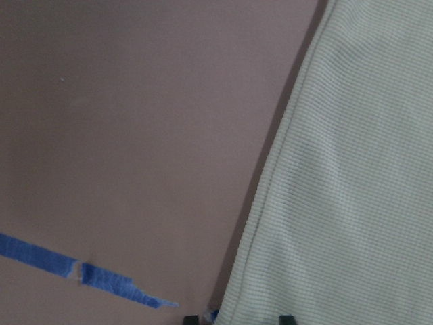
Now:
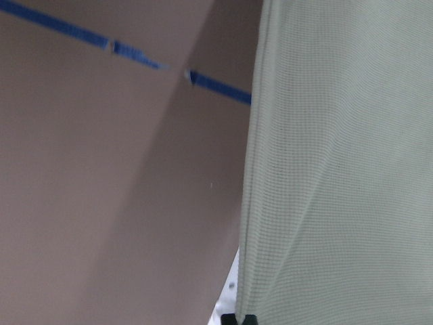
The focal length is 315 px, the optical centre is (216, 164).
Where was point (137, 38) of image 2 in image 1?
[125, 257]
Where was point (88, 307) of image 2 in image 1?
out of view
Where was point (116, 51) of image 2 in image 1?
[86, 281]
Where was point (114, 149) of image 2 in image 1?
out of view
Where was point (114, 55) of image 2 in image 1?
[83, 287]
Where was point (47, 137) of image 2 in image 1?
out of view
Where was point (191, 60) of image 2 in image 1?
[215, 290]
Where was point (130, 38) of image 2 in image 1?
[112, 257]
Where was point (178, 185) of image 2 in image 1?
out of view
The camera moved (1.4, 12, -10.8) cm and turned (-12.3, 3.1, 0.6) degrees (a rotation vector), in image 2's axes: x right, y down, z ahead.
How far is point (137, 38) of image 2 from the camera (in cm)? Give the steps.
In image 1: (125, 257)
Lens distortion: small
Without the rotation = (125, 257) rotated by (12.3, -3.1, -0.6) degrees = (111, 189)
Disparity in y = 189 − 38 = 151 px
Pixels from centre = 189 − 164 = 25 px
Depth = (focal length × move down − pixels from centre × move ahead) ÷ disparity = (315 × 12 − 25 × (-10.8)) ÷ 151 = (3780 − (-270)) ÷ 151 = 4050 ÷ 151 = 26.8 cm
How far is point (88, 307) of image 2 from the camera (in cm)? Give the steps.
In image 1: out of view, so can't triangulate
Estimated depth ≈ 31.4 cm
